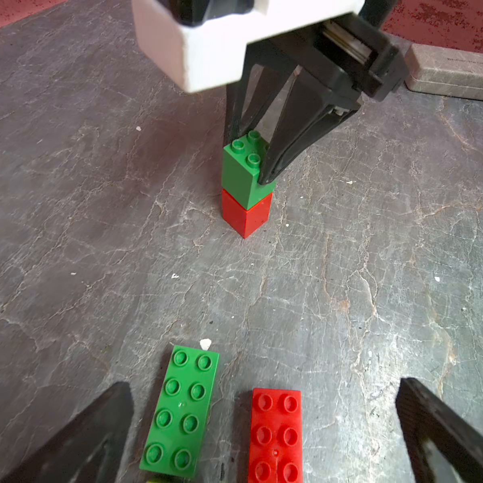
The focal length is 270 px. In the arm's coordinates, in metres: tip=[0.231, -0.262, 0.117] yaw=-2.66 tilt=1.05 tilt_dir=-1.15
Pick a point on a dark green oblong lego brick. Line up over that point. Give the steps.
Dark green oblong lego brick: at (244, 151)
Where the gripper would land: (251, 408)
Gap right in the picture ≈ -0.011 m
Gap up in the picture ≈ 0.146 m
Picture right, in the arm's axes = (cos(yaw), sin(yaw)) = (cos(-2.66), sin(-2.66)) = (-0.886, -0.463)
Picture up, in the arm's axes = (-sin(yaw), cos(yaw)) = (0.463, -0.886)
Move = gap right × picture right + gap up × picture up = -0.011 × (-0.886, -0.463) + 0.146 × (0.463, -0.886) = (0.077, -0.124) m
New position = tip + move = (0.231, -0.262) + (0.077, -0.124) = (0.308, -0.386) m
Length of the move = √(0.077² + (-0.124)²) = 0.146 m
Lined up already (within 0.02 m)? 0.146 ≥ 0.02, so no
